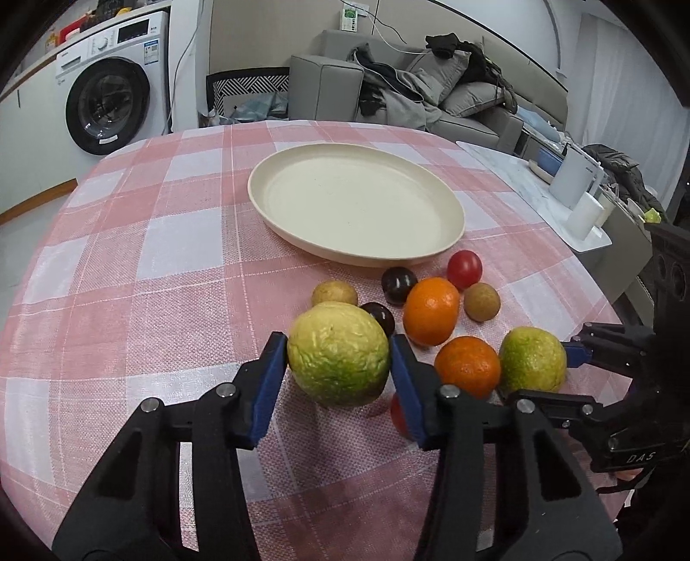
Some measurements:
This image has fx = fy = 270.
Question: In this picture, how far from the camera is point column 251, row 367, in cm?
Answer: Depth: 9.3 cm.

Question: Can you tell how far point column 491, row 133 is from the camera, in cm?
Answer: Somewhere near 122.3 cm.

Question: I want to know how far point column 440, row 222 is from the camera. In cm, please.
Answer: I'd estimate 23.8 cm.

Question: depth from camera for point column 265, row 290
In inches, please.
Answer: About 6.6 in.

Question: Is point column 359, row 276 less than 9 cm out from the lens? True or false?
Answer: False.

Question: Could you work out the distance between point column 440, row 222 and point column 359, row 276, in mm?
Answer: About 109 mm, straight-line.

